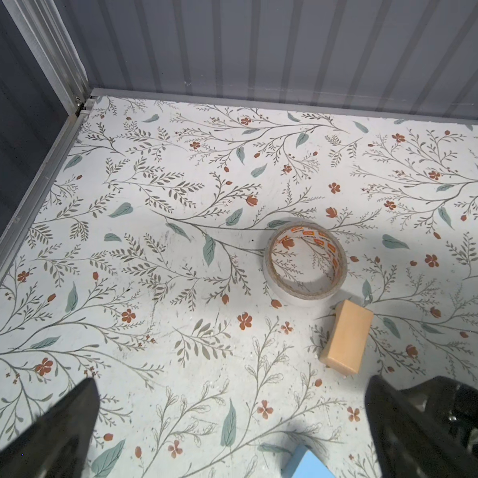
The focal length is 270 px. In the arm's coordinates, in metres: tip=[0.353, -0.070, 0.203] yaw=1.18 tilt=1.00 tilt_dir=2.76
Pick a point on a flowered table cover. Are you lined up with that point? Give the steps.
Flowered table cover: pixel (468, 218)
Where the gripper would land if lowered vertically: (232, 404)
Offset right in the picture ~ 0.311 m
Offset up in the picture ~ 0.195 m
Picture right, in the arm's axes = (cos(yaw), sin(yaw)) = (cos(1.18), sin(1.18)) = (0.381, 0.925)
Picture up, in the arm's axes = (-sin(yaw), cos(yaw)) = (-0.925, 0.381)
Move = offset right * picture right + offset up * picture up = 0.311 * (0.381, 0.925) + 0.195 * (-0.925, 0.381) = (-0.062, 0.362) m
New position = tip + move = (0.353, -0.070) + (-0.062, 0.362) = (0.291, 0.292) m
Length of the move = sqrt((-0.062)**2 + 0.362**2) = 0.367 m
Lined up (within 0.02 m)? 0.367 >= 0.02, so no
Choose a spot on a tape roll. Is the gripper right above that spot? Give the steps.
Tape roll: pixel (304, 257)
Where the gripper would land if lowered vertically: (232, 404)
Offset right in the picture ~ 0.089 m
Offset up in the picture ~ 0.144 m
Picture right, in the arm's axes = (cos(yaw), sin(yaw)) = (cos(1.18), sin(1.18)) = (0.381, 0.925)
Picture up, in the arm's axes = (-sin(yaw), cos(yaw)) = (-0.925, 0.381)
Move = offset right * picture right + offset up * picture up = 0.089 * (0.381, 0.925) + 0.144 * (-0.925, 0.381) = (-0.099, 0.137) m
New position = tip + move = (0.353, -0.070) + (-0.099, 0.137) = (0.254, 0.067) m
Length of the move = sqrt((-0.099)**2 + 0.137**2) = 0.169 m
Lined up (within 0.02 m)? 0.169 >= 0.02, so no
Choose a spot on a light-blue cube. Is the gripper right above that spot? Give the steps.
Light-blue cube: pixel (301, 462)
Where the gripper would land if lowered vertically: (232, 404)
Offset right in the picture ~ 0.055 m
Offset up in the picture ~ -0.038 m
Picture right, in the arm's axes = (cos(yaw), sin(yaw)) = (cos(1.18), sin(1.18)) = (0.381, 0.925)
Picture up, in the arm's axes = (-sin(yaw), cos(yaw)) = (-0.925, 0.381)
Move = offset right * picture right + offset up * picture up = 0.055 * (0.381, 0.925) + (-0.038) * (-0.925, 0.381) = (0.056, 0.036) m
New position = tip + move = (0.353, -0.070) + (0.056, 0.036) = (0.409, -0.034) m
Length of the move = sqrt(0.056**2 + 0.036**2) = 0.067 m
Lined up (within 0.02 m)? 0.067 >= 0.02, so no
